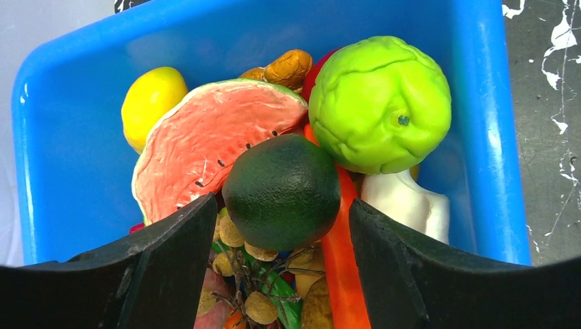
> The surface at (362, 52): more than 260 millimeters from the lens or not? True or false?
False.
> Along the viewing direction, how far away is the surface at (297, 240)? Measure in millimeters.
130 millimeters.
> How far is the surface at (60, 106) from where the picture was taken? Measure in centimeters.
22.5 centimeters.
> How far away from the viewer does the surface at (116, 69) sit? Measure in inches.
8.4 inches.
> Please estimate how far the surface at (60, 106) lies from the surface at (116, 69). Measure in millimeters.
56 millimeters.
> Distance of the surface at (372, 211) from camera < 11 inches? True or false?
True.
